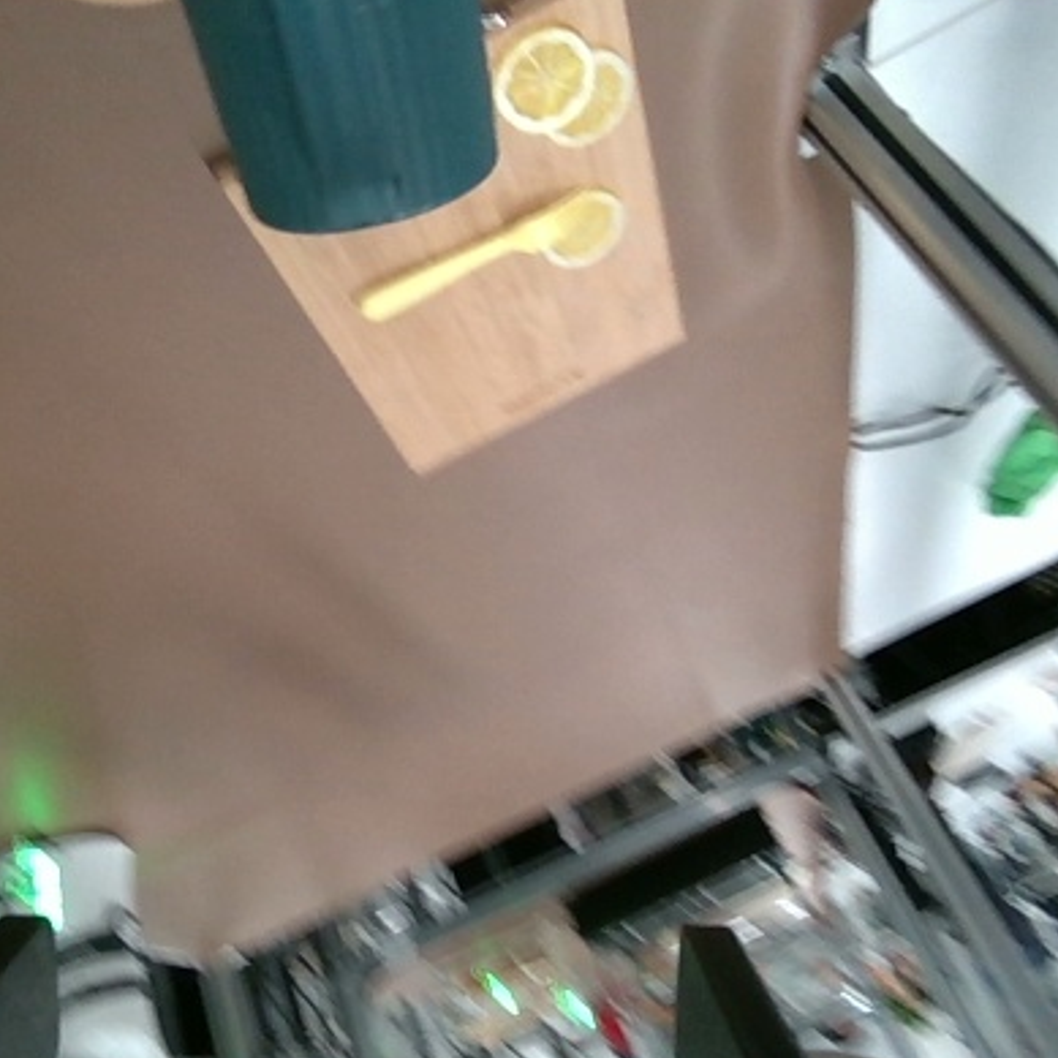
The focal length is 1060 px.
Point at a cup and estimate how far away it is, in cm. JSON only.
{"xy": [333, 55], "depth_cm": 24.3}
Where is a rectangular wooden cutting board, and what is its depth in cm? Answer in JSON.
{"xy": [509, 327], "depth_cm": 74.5}
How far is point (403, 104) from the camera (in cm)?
25.4
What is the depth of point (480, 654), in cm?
119.4
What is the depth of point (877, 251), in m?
0.846
